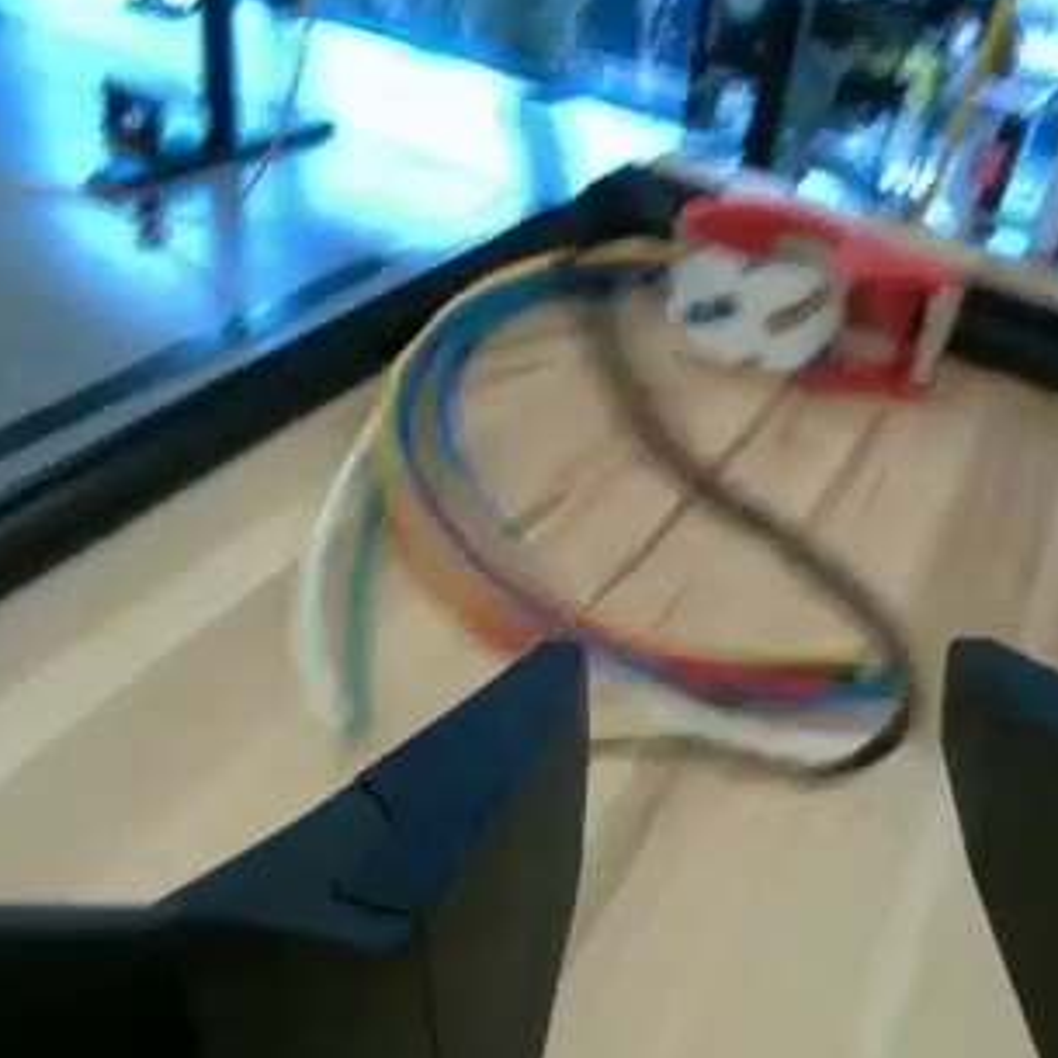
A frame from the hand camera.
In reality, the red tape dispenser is 3.0 inches wide.
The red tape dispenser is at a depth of 19.7 inches.
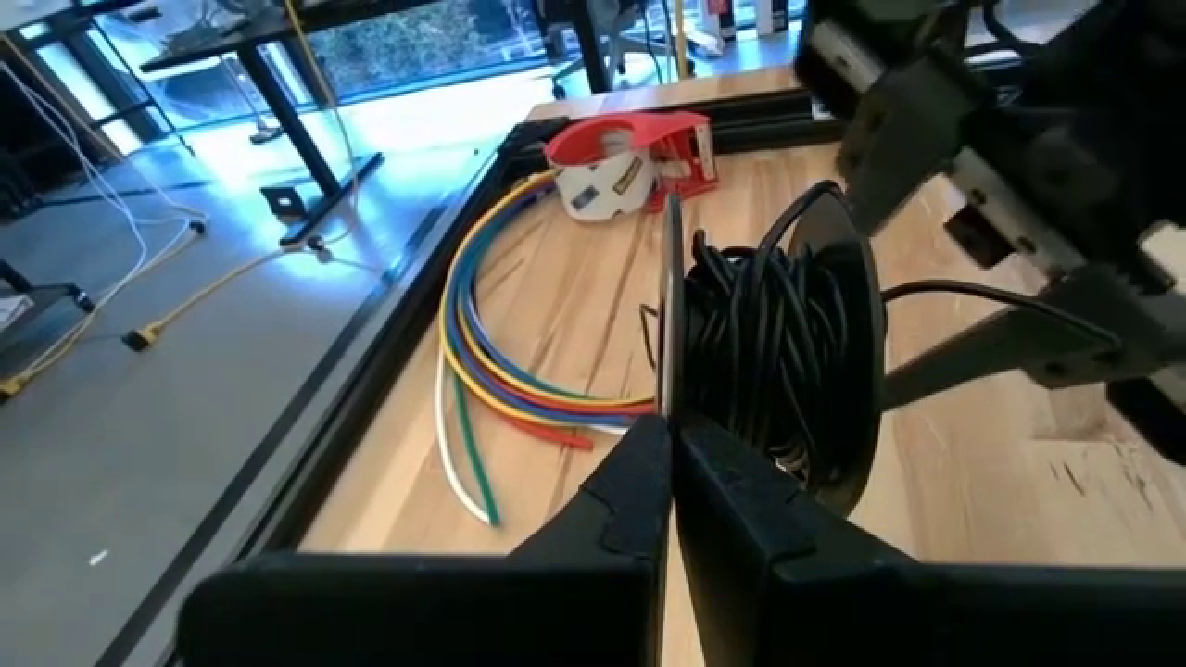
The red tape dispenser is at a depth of 18.2 inches.
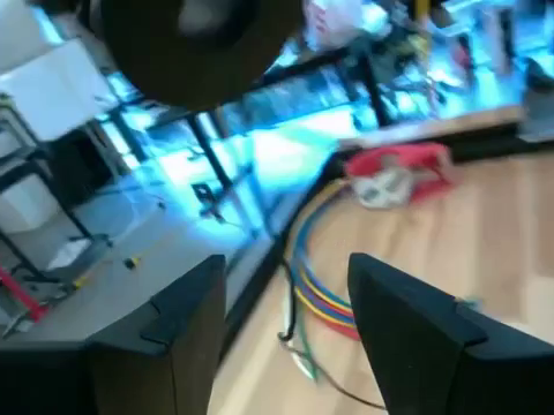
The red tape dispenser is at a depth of 19.5 inches.
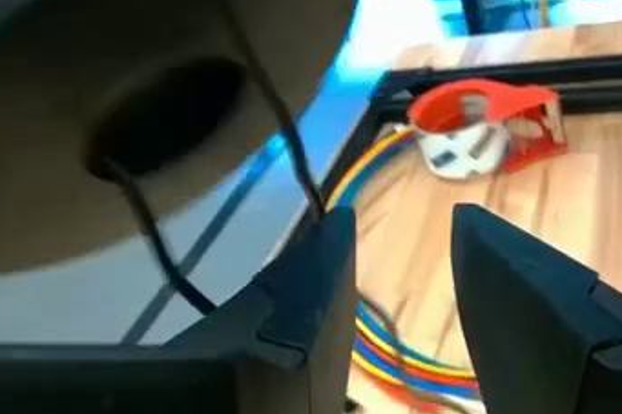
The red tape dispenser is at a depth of 20.2 inches.
